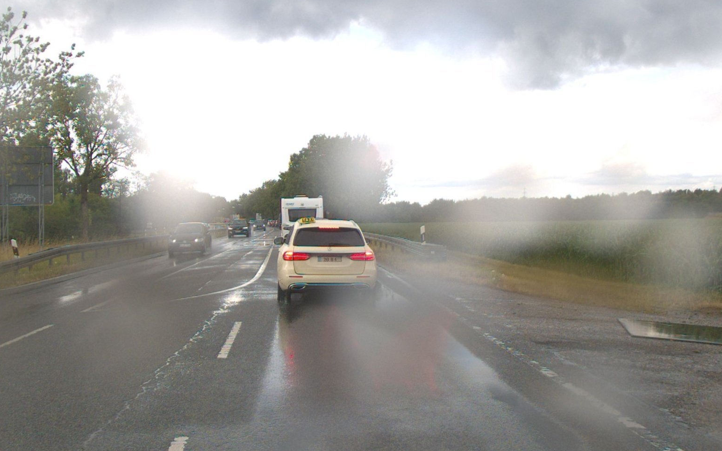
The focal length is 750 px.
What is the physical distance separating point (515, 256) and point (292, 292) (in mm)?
24745

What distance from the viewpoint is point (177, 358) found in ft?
27.2

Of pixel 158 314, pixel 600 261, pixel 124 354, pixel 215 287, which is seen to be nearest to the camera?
pixel 124 354

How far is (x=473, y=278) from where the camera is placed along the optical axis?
60.1 ft

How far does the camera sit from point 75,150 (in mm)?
45988

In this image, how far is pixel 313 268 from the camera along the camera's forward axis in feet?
42.9

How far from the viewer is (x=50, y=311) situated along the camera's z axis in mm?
13141

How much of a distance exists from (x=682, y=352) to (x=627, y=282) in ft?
44.6

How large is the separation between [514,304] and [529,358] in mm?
5533

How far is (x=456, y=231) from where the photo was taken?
167 ft

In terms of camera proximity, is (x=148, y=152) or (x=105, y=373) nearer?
(x=105, y=373)

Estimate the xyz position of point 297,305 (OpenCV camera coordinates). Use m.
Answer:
(-1.11, 1.33, 13.24)

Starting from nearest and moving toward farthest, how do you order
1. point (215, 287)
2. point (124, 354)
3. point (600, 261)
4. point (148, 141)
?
point (124, 354)
point (215, 287)
point (600, 261)
point (148, 141)

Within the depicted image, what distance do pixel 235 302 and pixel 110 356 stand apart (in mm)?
5594

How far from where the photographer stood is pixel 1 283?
1949 cm

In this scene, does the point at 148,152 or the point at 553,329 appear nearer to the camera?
the point at 553,329

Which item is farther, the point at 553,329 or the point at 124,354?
the point at 553,329

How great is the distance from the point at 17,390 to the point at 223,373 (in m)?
1.86

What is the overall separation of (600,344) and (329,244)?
507 centimetres

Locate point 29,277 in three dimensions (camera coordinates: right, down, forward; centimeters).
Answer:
(-944, 141, 2119)

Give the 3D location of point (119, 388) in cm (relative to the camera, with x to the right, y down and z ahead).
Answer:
(-219, 141, 680)

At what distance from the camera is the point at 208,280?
18.9 metres

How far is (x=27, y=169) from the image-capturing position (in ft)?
108
